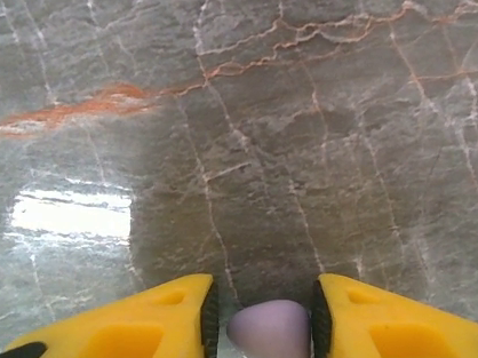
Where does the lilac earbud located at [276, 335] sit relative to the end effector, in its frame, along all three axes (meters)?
right 0.002 metres / down 0.003 metres / back 0.007 metres
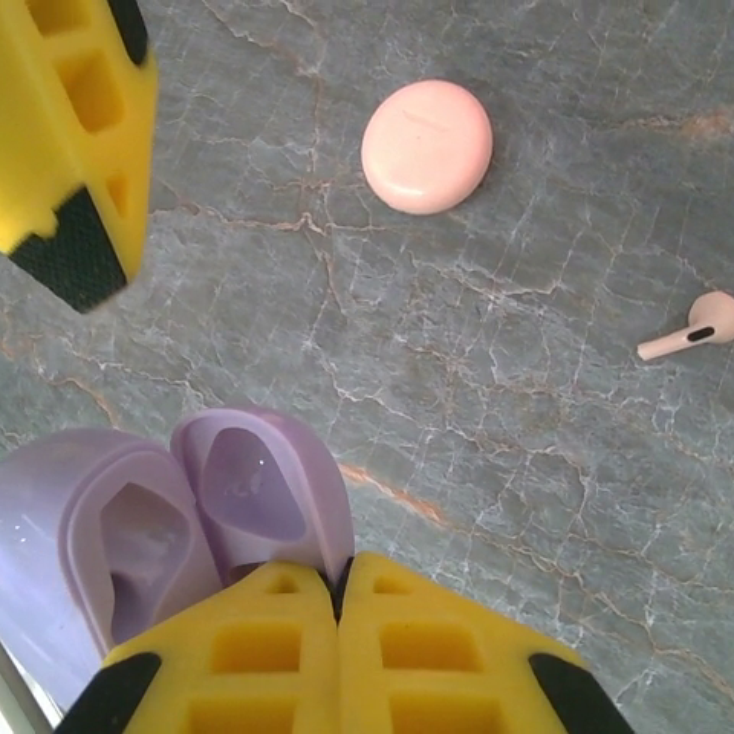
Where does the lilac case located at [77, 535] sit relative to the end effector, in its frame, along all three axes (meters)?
left 0.030 metres / up 0.026 metres / back 0.017 metres
